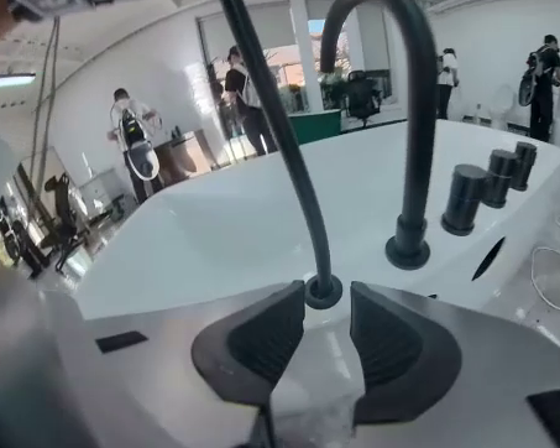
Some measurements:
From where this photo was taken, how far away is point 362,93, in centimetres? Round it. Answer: The camera is 240cm from point 362,93.
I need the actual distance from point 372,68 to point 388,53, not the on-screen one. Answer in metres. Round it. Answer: Around 0.51m, point to point.
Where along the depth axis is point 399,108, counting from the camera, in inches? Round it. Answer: It's roughly 110in from the lens.
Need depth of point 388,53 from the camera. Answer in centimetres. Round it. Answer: About 225cm.
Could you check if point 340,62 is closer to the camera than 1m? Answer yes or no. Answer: no
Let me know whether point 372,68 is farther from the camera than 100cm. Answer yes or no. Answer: yes
